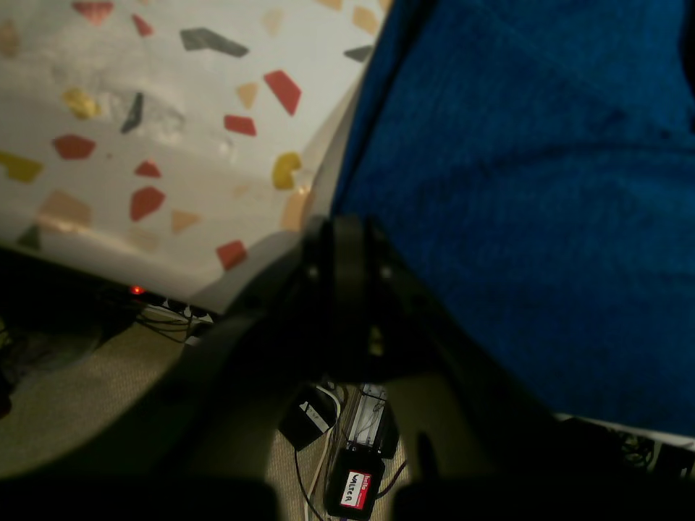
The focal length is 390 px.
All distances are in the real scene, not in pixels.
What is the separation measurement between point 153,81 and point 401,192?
0.086 metres

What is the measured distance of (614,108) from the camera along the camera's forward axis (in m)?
0.154

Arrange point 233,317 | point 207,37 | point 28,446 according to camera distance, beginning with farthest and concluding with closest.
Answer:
point 28,446 > point 207,37 > point 233,317

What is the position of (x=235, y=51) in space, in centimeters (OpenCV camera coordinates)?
(-3.6, -6.7, 12.5)

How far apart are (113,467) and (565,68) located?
0.179m

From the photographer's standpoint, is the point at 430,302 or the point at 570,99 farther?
the point at 570,99

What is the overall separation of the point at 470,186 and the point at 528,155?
2.7 centimetres

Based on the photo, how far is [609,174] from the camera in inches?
6.00

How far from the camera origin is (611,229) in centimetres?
14.8

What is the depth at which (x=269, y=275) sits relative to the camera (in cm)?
9.5

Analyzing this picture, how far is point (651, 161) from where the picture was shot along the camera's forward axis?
0.156 meters

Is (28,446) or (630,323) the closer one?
(630,323)

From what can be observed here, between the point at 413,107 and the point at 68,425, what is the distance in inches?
39.04

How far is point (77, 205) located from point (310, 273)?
64 millimetres

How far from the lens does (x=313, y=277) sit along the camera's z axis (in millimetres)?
97

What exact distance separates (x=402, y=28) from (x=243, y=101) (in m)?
0.061

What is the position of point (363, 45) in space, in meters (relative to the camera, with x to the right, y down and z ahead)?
(0.005, -0.074, 0.135)

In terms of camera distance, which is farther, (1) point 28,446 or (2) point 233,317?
(1) point 28,446

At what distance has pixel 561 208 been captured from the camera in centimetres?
14.7

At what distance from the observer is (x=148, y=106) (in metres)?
0.118

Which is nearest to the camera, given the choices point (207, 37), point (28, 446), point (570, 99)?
point (207, 37)

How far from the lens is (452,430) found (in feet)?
0.211

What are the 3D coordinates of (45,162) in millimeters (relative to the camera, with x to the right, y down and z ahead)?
(-80, -26, 102)
